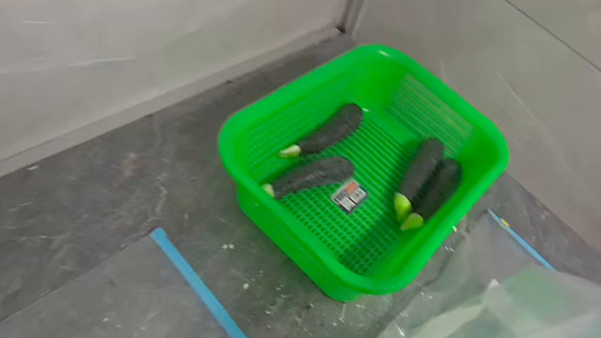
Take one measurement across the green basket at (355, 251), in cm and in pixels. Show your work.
Physical size ~ 26.7 cm
Edge pixels: (284, 86), (443, 241)
Size in the image = sqrt((443 - 284)**2 + (241 - 86)**2) = 222 px
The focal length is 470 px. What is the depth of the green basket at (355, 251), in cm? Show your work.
Distance from the camera = focal length * physical size / size in the image = 470 * 26.7 / 222 = 56.5 cm
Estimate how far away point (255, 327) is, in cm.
51.7
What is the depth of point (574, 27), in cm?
70.4
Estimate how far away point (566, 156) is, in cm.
80.1
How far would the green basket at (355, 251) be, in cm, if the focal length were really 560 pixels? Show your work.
Distance from the camera = focal length * physical size / size in the image = 560 * 26.7 / 222 = 67.4 cm
